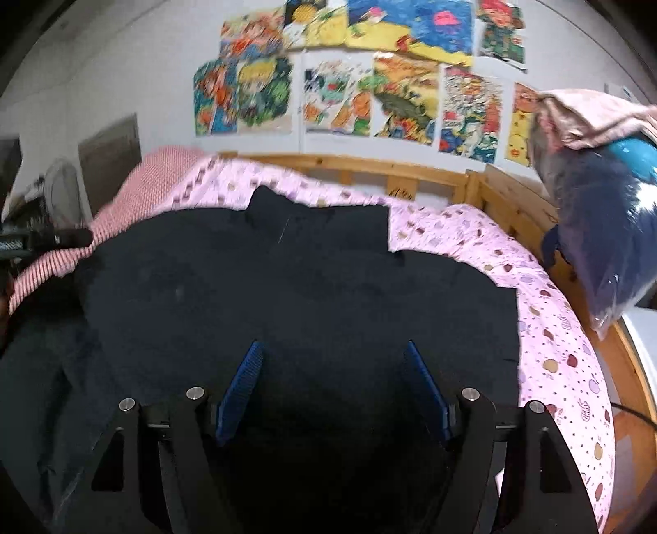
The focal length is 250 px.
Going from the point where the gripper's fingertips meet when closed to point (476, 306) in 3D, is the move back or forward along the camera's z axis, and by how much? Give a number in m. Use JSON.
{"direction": "forward", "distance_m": 0.092}

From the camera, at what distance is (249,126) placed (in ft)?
3.007

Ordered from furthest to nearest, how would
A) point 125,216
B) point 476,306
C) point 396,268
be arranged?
point 125,216 > point 396,268 > point 476,306

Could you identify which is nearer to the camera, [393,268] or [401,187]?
[393,268]

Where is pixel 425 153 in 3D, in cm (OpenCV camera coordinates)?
(37.9, -49.1, 86.9)

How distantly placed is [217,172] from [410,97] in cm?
75.9

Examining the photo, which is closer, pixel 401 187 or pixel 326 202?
pixel 326 202

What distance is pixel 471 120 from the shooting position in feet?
2.428

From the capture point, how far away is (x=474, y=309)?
0.217m

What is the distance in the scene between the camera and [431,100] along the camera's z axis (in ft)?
2.415

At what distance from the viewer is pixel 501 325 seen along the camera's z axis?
0.648 feet

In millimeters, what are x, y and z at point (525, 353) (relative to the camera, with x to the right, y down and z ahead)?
(204, 79, 197)

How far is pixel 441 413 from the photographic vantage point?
0.066 meters

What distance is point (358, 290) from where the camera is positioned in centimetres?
24.9

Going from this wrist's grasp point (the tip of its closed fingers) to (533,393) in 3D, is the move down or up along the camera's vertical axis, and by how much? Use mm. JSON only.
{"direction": "down", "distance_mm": 70}

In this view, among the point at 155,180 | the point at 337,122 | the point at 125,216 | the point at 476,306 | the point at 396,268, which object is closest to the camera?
the point at 476,306

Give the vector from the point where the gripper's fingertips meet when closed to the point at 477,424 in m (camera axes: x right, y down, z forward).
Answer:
(0.042, 0.007, -0.073)

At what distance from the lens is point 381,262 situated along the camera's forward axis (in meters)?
0.302

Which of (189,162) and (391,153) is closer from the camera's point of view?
(189,162)

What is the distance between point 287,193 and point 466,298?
39.5cm

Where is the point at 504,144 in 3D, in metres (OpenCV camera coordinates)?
(0.722, -0.547, 0.753)

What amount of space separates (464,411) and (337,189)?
0.502m

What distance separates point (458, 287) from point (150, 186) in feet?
1.932

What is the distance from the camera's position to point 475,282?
254 millimetres

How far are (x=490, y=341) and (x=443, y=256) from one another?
0.142 metres

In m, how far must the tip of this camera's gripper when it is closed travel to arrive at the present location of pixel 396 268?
0.183
